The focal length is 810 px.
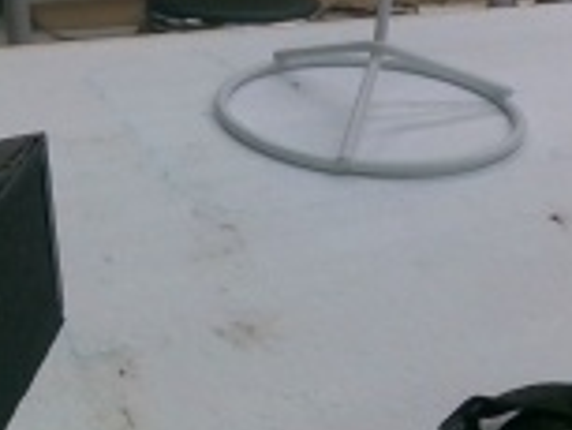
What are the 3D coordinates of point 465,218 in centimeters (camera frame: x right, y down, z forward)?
(6.2, 0.1, 28.3)

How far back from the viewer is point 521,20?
525mm

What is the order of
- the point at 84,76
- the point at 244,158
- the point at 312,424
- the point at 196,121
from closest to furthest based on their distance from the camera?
1. the point at 312,424
2. the point at 244,158
3. the point at 196,121
4. the point at 84,76

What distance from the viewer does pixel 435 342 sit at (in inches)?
8.69

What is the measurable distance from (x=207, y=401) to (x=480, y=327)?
0.080 meters

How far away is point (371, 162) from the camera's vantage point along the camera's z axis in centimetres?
30.9

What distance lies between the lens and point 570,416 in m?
0.186

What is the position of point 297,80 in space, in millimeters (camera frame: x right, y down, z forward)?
(6, -67, 400)

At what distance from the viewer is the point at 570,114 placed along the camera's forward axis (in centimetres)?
37.9

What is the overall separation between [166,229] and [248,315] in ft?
0.174

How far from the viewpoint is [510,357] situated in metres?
0.217

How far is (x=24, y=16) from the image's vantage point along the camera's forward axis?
1.798 metres

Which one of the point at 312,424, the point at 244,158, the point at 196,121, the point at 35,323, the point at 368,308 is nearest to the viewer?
the point at 35,323

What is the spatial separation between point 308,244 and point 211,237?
31 millimetres

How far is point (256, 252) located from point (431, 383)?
0.243 feet

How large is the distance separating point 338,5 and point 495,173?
2.896 metres

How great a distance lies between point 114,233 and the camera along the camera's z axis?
263 millimetres

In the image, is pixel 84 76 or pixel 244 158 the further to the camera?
pixel 84 76

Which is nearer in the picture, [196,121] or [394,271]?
[394,271]

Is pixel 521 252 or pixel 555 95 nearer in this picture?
pixel 521 252

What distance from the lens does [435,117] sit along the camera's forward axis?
365 millimetres

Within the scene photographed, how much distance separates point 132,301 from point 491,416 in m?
0.101

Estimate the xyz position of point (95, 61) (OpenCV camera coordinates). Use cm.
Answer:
(-9.7, -7.8, 41.0)
